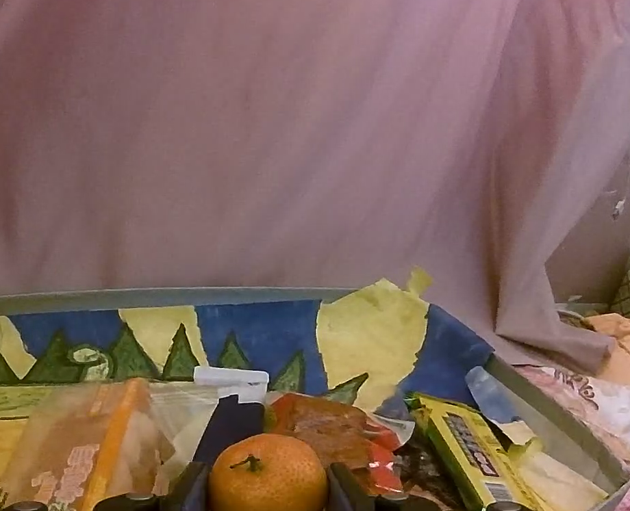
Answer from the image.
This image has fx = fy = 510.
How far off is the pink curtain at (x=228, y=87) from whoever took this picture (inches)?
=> Maybe 14.0 in.
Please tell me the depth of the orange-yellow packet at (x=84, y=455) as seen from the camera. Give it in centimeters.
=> 15.1 cm, roughly.
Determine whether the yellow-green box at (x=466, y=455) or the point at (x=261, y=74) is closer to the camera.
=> I'd say the yellow-green box at (x=466, y=455).
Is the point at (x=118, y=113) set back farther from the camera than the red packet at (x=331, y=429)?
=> Yes.
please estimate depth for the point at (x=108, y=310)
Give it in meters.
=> Looks like 0.328 m.
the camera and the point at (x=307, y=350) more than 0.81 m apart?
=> No.
